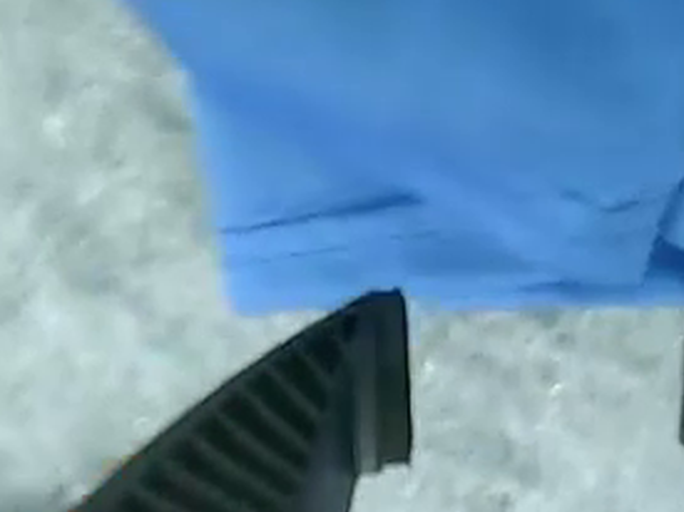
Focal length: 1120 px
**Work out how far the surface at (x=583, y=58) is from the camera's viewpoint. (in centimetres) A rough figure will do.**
15 cm

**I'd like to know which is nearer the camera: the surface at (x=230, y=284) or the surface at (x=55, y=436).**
the surface at (x=230, y=284)

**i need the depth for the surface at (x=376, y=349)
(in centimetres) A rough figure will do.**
13 cm

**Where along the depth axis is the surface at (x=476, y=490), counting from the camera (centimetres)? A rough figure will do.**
23 cm

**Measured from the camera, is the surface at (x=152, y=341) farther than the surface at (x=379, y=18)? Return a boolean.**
true

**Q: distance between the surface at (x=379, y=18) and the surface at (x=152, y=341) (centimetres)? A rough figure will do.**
10 cm

